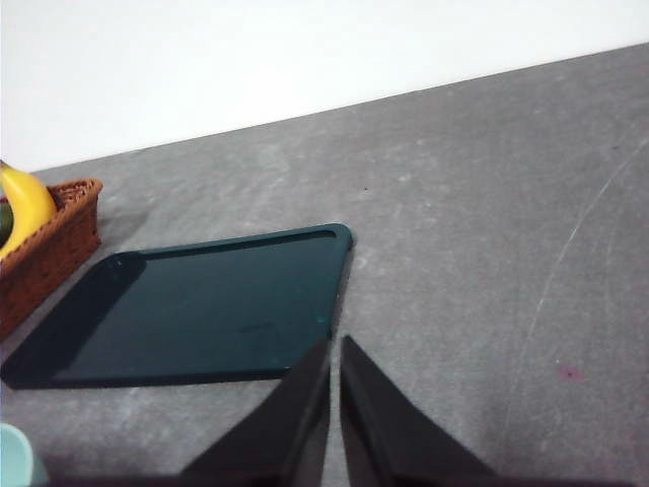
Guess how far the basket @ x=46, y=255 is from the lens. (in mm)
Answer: 436 mm
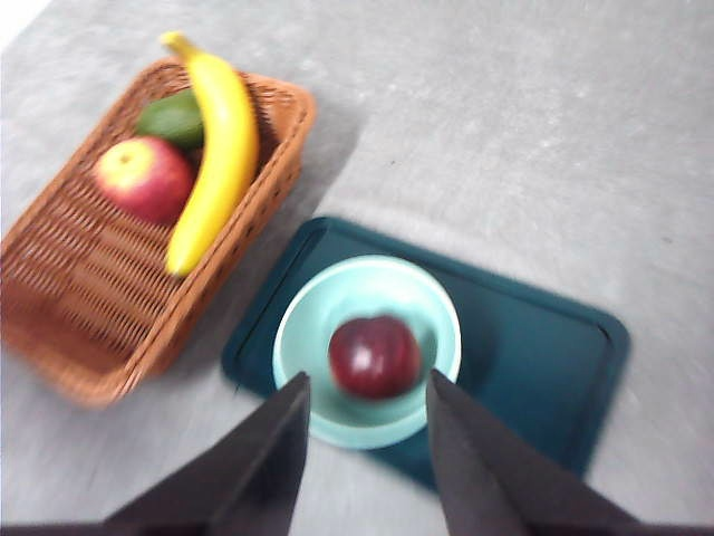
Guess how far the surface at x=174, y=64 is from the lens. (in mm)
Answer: 463 mm
